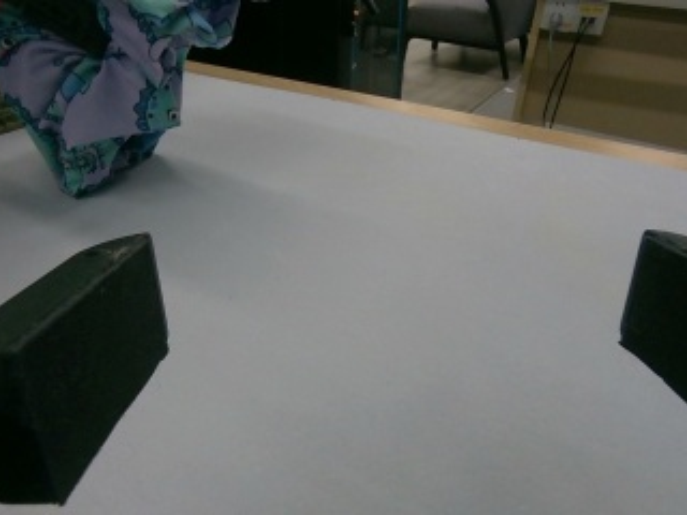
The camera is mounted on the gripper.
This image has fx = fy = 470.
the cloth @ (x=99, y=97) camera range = 29 cm
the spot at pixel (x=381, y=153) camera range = 40 cm
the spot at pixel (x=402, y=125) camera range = 45 cm
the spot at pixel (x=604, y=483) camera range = 16 cm
